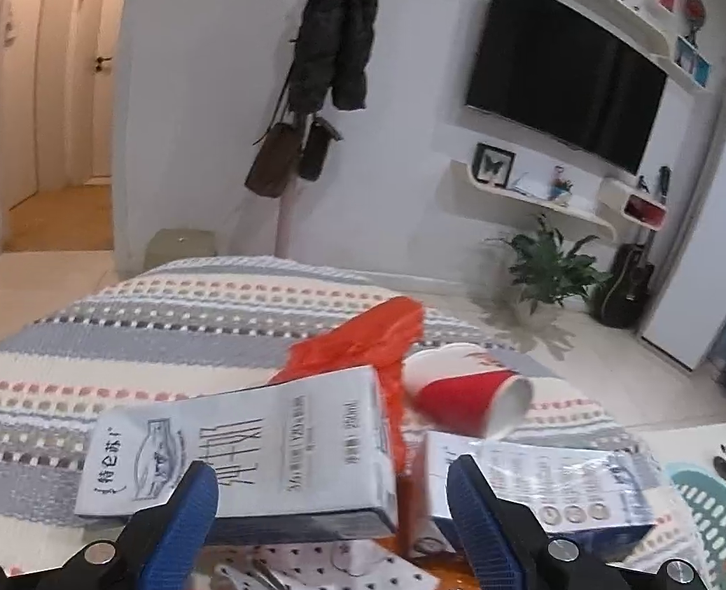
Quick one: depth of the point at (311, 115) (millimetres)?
Roughly 1332 mm from the viewpoint.
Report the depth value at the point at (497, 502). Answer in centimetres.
Close to 8.8 cm.
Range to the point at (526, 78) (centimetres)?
That's 156.4 cm.
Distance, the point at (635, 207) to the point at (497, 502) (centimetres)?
Estimated: 242.5 cm.
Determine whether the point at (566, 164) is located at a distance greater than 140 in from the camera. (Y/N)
N
